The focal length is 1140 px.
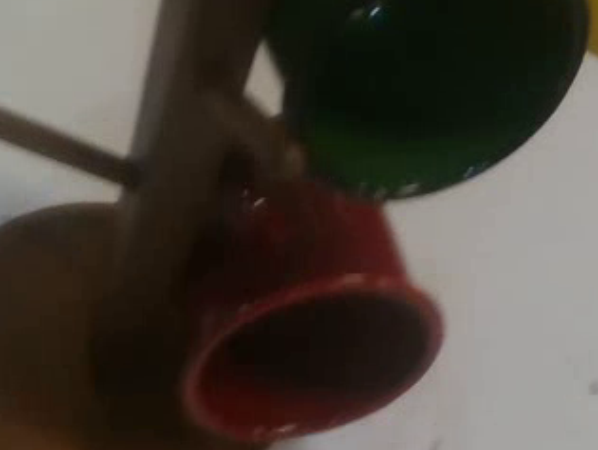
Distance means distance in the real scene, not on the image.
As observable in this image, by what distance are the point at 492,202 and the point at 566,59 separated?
10.81 inches

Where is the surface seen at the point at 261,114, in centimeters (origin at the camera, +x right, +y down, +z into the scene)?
(-1.0, -2.8, 29.9)

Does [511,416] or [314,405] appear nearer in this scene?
[314,405]

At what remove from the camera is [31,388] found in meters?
0.458

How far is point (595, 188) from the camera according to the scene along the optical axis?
0.629 metres

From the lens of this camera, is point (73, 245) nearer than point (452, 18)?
No

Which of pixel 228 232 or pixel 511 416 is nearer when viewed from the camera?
pixel 228 232

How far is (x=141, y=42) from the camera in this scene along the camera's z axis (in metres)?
0.605

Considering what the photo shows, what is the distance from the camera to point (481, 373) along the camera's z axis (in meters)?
0.537

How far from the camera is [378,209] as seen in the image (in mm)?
429

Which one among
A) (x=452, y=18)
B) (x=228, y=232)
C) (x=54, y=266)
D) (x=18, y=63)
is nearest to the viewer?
(x=452, y=18)

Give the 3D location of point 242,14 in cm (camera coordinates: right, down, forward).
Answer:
(-1.5, -5.6, 31.3)

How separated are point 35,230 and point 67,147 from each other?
14.8cm

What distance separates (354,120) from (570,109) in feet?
1.124

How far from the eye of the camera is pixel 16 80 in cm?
56.9

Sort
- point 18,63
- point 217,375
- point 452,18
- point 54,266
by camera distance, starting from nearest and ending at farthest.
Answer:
1. point 452,18
2. point 217,375
3. point 54,266
4. point 18,63

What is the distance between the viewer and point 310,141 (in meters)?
0.330

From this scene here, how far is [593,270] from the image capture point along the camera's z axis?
1.947ft

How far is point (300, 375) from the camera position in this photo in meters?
0.462

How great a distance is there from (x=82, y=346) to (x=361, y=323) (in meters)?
0.115

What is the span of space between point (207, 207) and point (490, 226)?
0.247 meters

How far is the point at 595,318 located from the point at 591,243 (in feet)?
0.157

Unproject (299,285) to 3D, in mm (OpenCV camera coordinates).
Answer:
(0, 20, 376)
